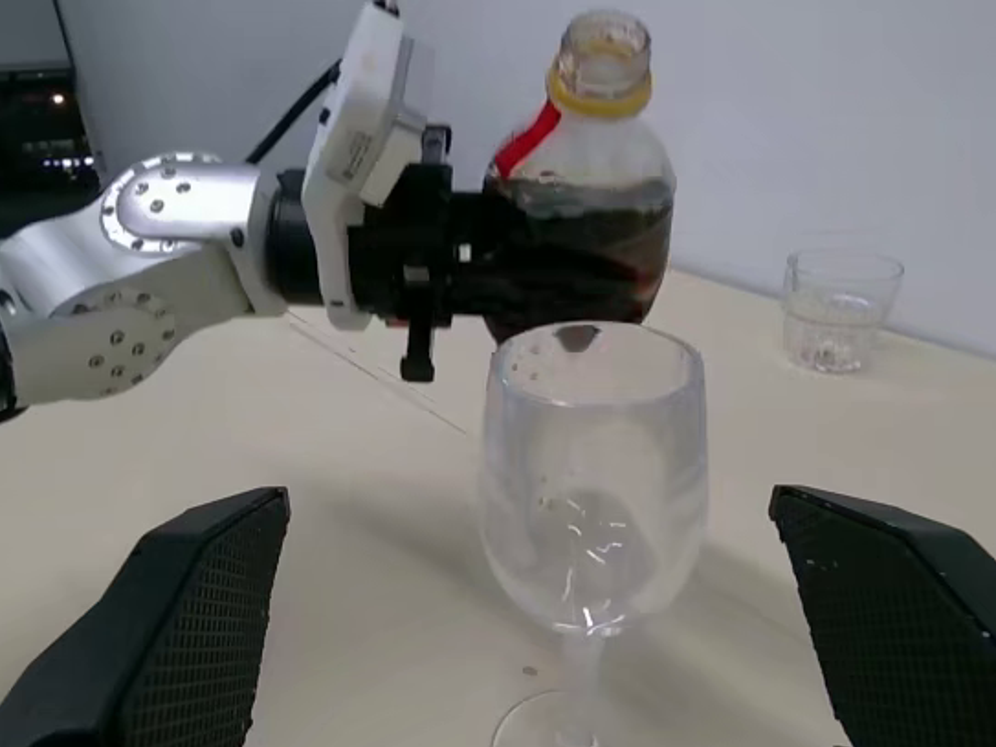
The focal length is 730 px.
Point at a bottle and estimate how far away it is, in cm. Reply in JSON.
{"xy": [586, 173], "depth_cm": 23.2}
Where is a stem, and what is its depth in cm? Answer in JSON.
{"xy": [578, 720], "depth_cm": 28.0}
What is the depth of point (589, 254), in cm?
24.4
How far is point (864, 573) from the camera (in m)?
0.081
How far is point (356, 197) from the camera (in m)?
0.239
